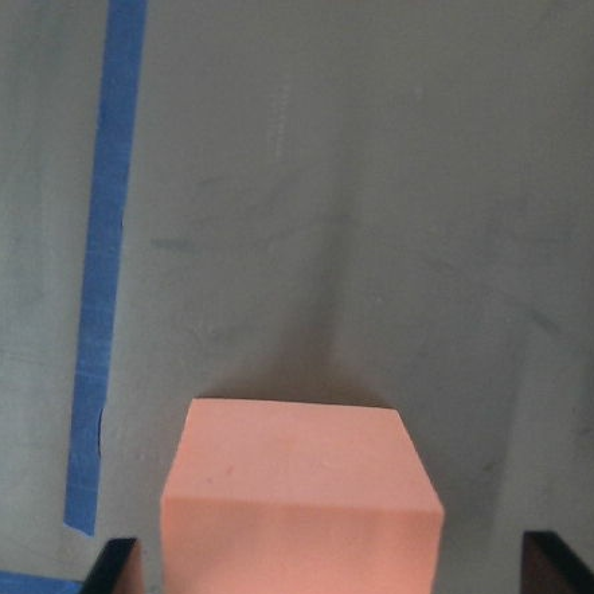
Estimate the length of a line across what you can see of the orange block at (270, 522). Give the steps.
True size ≈ 6.0 cm
Endpoints: (161, 522), (441, 522)
Size in pixels = 441 − 161 = 280 px
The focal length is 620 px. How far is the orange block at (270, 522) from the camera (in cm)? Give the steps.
Depth = focal length × true size / size in pixels = 620 × 6.0 / 280 = 13.3 cm
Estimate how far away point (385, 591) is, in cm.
13.8
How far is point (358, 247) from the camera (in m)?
0.180
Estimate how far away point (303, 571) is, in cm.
13.7
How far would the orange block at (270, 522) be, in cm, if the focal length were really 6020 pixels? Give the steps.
Depth = focal length × true size / size in pixels = 6020 × 6.0 / 280 = 129.0 cm
